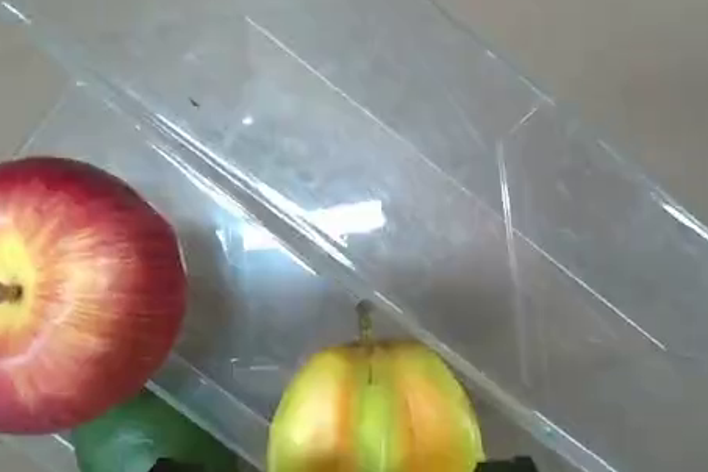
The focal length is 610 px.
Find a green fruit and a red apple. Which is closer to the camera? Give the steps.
Green fruit: at (122, 443), depth ≈ 23.7 cm
Red apple: at (35, 278), depth ≈ 15.5 cm
Depths: 15.5 < 23.7
Answer: red apple
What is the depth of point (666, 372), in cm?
33.1
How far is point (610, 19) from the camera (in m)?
0.321
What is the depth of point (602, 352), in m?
0.328
